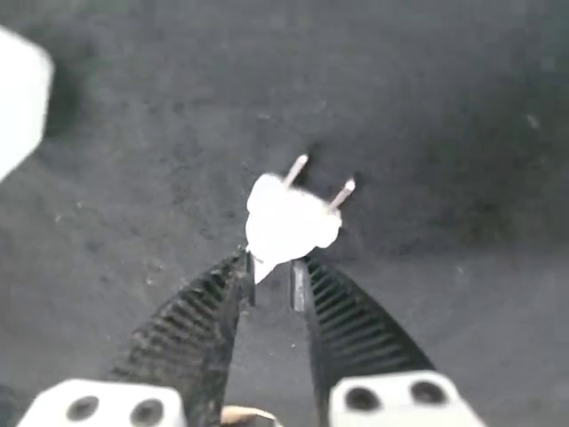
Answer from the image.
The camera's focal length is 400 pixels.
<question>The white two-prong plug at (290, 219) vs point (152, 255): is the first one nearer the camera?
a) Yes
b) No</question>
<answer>a</answer>
